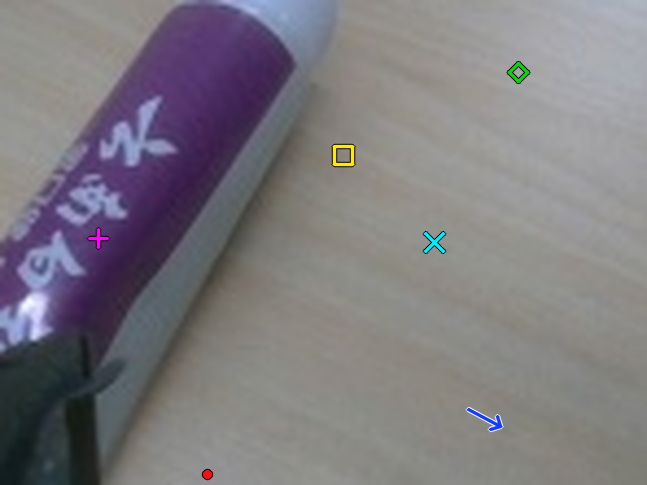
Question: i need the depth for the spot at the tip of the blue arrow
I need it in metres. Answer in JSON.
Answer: {"answer_m": 0.153}

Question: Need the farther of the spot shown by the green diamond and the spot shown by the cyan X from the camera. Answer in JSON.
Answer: {"answer": "spot shown by the green diamond"}

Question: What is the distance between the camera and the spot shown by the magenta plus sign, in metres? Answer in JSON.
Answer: {"answer_m": 0.137}

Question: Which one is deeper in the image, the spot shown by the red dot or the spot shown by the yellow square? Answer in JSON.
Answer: {"answer": "spot shown by the yellow square"}

